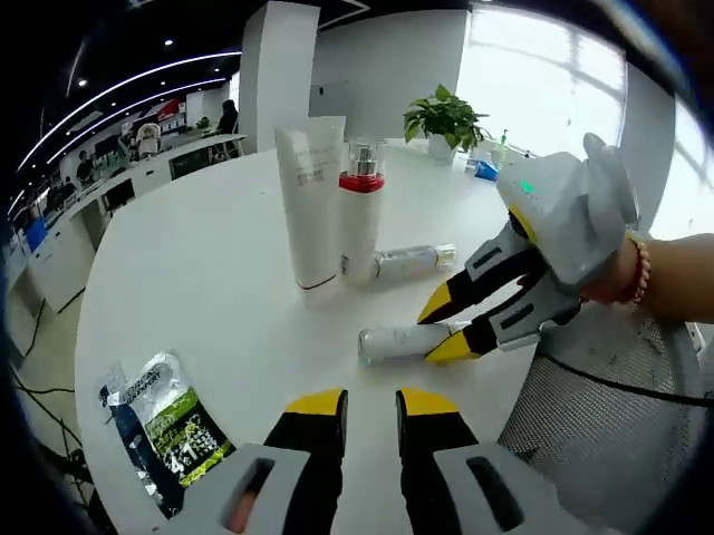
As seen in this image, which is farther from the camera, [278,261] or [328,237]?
[278,261]

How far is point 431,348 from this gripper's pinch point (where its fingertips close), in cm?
9.1

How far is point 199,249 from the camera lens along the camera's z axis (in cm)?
31.2

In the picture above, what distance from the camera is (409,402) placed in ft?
0.290

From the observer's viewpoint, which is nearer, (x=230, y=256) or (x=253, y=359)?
(x=253, y=359)

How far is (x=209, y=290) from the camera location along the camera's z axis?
0.251 m

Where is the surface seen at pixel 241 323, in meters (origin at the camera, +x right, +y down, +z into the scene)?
(-0.134, 0.044, 0.222)

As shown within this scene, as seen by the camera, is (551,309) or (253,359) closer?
(551,309)

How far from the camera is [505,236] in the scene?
0.520ft

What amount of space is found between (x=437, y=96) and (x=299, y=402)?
4.075 ft

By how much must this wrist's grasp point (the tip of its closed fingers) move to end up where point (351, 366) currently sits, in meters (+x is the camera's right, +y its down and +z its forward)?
(-0.012, 0.025, 0.078)

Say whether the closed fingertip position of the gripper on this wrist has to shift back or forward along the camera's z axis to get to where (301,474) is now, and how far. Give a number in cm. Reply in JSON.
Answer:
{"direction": "back", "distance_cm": 7.8}

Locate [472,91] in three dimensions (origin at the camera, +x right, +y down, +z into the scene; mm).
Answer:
(1042, -1897, 1596)

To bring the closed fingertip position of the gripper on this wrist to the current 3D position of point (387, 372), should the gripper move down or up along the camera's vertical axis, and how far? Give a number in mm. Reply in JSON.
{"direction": "down", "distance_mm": 31}

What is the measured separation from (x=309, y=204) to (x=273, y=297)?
130 mm

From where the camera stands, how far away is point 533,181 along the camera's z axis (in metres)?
0.086

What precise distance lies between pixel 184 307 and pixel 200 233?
19.0cm

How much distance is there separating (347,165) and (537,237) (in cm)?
16.9

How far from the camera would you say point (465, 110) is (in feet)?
2.571

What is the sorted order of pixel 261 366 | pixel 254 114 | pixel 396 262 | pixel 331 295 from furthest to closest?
pixel 254 114 > pixel 396 262 > pixel 331 295 > pixel 261 366

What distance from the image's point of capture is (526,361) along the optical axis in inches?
8.30

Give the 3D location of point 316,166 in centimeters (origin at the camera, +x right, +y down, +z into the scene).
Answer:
(-3.8, -8.6, 15.8)

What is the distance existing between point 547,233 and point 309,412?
128 millimetres

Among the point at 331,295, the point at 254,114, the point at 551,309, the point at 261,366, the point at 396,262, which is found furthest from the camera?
the point at 254,114

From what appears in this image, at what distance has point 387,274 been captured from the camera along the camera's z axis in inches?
11.18

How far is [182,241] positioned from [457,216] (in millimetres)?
554

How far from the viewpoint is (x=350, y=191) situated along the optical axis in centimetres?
20.2
